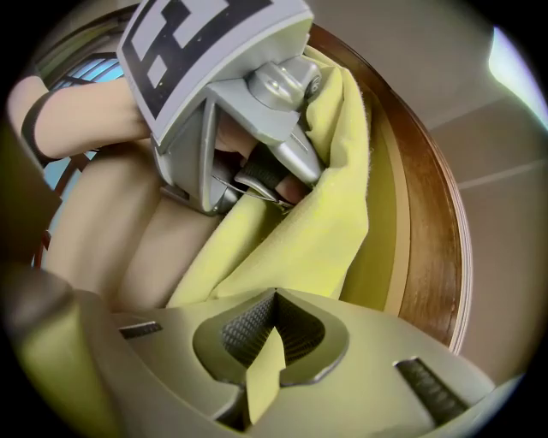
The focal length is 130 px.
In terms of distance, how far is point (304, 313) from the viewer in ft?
0.175

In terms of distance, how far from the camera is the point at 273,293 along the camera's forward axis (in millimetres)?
73
